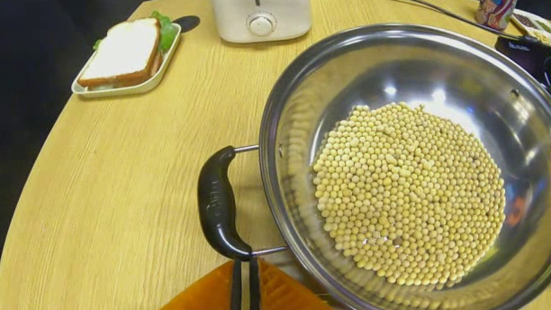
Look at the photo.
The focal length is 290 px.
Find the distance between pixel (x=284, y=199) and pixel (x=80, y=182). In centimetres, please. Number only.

22.4

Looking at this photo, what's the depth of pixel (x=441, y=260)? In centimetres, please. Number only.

17.7

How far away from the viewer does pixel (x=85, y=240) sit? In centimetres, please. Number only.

21.1

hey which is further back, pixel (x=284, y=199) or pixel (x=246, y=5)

pixel (x=246, y=5)

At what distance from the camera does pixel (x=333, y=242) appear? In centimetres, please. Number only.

19.7

